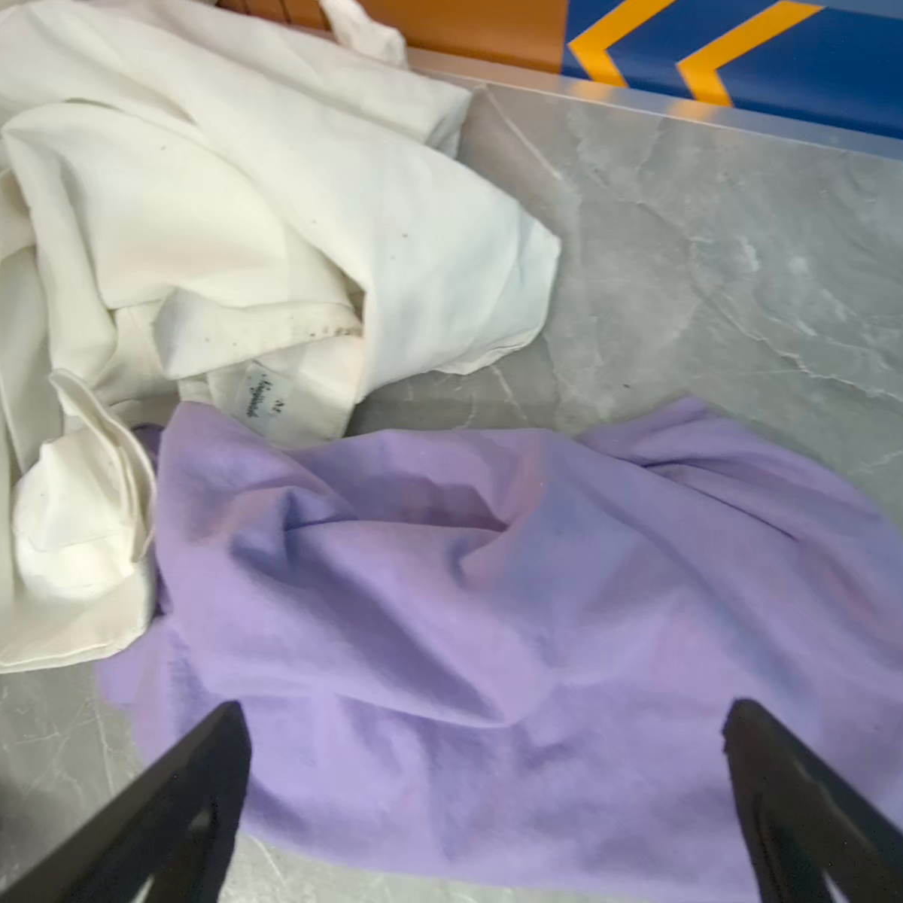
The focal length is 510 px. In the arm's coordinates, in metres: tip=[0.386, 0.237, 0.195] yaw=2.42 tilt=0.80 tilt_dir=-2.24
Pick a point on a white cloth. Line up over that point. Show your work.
White cloth: pixel (150, 193)
Going straight down, the gripper lands at: (497, 671)
Offset right in the picture ≈ -0.174 m
Offset up in the picture ≈ 0.211 m
Picture right, in the arm's axes = (cos(yaw), sin(yaw)) = (cos(2.42), sin(2.42)) = (-0.751, 0.661)
Picture up, in the arm's axes = (-sin(yaw), cos(yaw)) = (-0.661, -0.751)
Move = offset right × picture right + offset up × picture up = -0.174 × (-0.751, 0.661) + 0.211 × (-0.661, -0.751) = (-0.009, -0.273) m
New position = tip + move = (0.386, 0.237) + (-0.009, -0.273) = (0.377, -0.036) m
Distance to move = √((-0.009)² + (-0.273)²) = 0.273 m
Lined up already (within 0.02 m)? 0.273 ≥ 0.02, so no
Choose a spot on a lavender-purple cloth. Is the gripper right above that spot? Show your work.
Lavender-purple cloth: pixel (486, 618)
Going straight down, the gripper lands at: (497, 671)
Offset right in the picture ≈ -0.004 m
Offset up in the picture ≈ 0.019 m
Picture right, in the arm's axes = (cos(yaw), sin(yaw)) = (cos(2.42), sin(2.42)) = (-0.751, 0.661)
Picture up, in the arm's axes = (-sin(yaw), cos(yaw)) = (-0.661, -0.751)
Move = offset right × picture right + offset up × picture up = -0.004 × (-0.751, 0.661) + 0.019 × (-0.661, -0.751) = (-0.010, -0.017) m
New position = tip + move = (0.386, 0.237) + (-0.010, -0.017) = (0.376, 0.220) m
Distance to move = √((-0.010)² + (-0.017)²) = 0.01972 m
Lined up (within 0.02 m)? 0.01972 < 0.02, so yes
